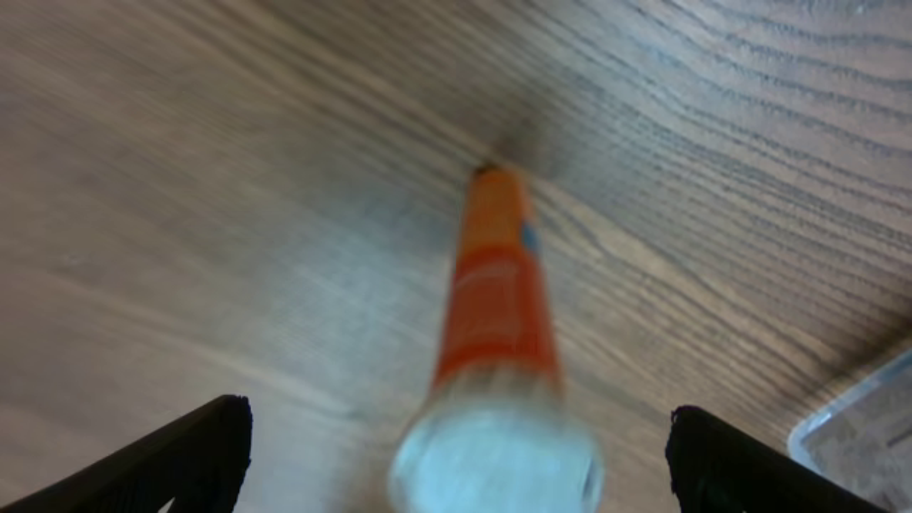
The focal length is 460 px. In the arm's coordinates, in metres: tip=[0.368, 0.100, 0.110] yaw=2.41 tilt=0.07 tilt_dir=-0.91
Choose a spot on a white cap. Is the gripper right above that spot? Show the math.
White cap: pixel (495, 456)
Going straight down, the gripper lands at: (452, 421)
Offset right in the picture ≈ 0.008 m
Offset up in the picture ≈ 0.012 m (measured parallel to the ground, though from here the point appears below the landing spot)
Picture right, in the arm's axes = (cos(yaw), sin(yaw)) = (cos(2.41), sin(2.41)) = (-0.744, 0.668)
Picture up, in the arm's axes = (-sin(yaw), cos(yaw)) = (-0.668, -0.744)
Move = offset right · picture right + offset up · picture up = 0.008 · (-0.744, 0.668) + 0.012 · (-0.668, -0.744) = (-0.014, -0.004) m
New position = tip + move = (0.368, 0.100) + (-0.014, -0.004) = (0.354, 0.096) m
Length of the move = √((-0.014)² + (-0.004)²) = 0.015 m
Lined up (within 0.02 m)? 0.015 < 0.02, so yes
